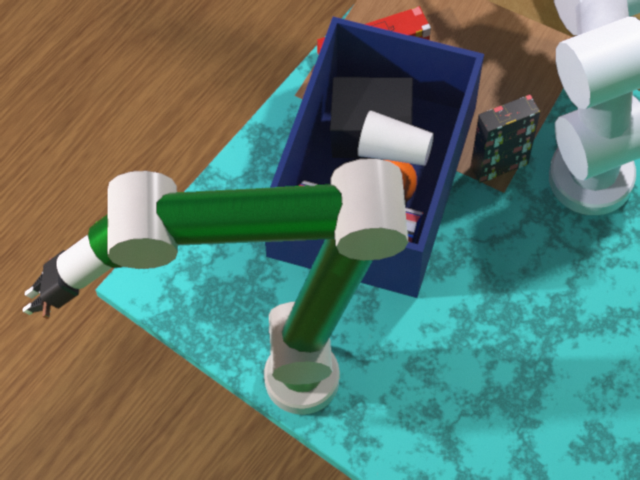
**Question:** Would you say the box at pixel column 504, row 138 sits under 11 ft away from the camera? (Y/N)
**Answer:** Y

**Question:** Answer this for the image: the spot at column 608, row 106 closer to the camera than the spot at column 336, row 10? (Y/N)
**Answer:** Y

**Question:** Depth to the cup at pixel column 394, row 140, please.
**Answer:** 8.0 ft

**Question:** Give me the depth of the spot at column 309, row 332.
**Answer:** 7.2 ft

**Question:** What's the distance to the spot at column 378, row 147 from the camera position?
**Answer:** 8.0 ft

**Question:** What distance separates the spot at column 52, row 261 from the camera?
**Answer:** 6.9 ft

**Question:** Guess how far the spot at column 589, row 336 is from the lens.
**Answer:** 8.1 ft

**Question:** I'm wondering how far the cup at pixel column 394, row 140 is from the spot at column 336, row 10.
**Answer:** 4.5 ft

